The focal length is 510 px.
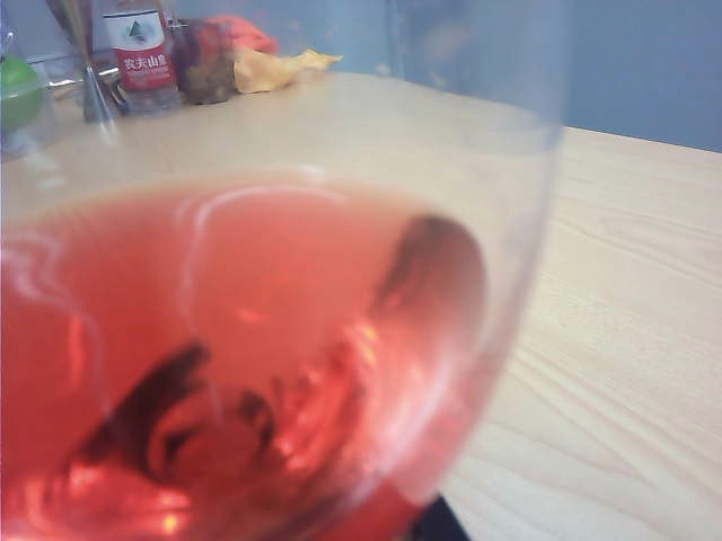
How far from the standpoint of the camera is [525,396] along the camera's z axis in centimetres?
21.5

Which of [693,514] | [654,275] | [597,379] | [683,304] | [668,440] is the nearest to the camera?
[693,514]

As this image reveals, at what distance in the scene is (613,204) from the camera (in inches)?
14.72

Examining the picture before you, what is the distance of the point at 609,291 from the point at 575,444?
11.3 cm

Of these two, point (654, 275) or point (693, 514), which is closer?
point (693, 514)

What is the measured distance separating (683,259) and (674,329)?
7.4cm

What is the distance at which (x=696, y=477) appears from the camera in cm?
17.6

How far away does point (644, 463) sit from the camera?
0.599 ft

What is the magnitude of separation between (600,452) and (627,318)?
0.091 metres

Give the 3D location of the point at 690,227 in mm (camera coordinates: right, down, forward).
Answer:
(209, -27, 333)

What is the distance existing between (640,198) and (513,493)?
0.924 feet

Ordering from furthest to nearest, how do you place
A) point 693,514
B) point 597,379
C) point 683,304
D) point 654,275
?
point 654,275, point 683,304, point 597,379, point 693,514

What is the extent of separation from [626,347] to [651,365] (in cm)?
1.4

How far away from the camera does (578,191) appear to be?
40.1cm

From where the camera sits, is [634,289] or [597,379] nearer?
[597,379]

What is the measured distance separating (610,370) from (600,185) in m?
0.226

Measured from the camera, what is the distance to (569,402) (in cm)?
21.0

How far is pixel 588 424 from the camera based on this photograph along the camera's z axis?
200 millimetres

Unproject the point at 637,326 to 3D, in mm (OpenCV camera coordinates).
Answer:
(131, 28, 250)

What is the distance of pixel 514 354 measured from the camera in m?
0.239

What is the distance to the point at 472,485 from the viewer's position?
0.181 m

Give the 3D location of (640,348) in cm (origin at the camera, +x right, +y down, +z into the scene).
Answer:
(12.5, 3.7, 23.6)

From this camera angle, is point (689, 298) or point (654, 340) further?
point (689, 298)
